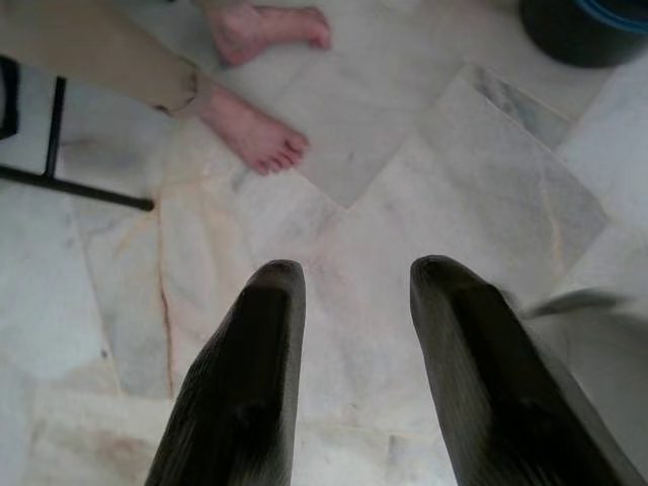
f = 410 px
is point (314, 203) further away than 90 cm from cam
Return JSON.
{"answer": false}
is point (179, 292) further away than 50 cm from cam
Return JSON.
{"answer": true}
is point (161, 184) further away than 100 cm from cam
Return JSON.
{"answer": false}
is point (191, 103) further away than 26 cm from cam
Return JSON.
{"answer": true}
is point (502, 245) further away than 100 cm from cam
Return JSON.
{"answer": false}
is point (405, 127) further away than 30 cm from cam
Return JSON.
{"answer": true}
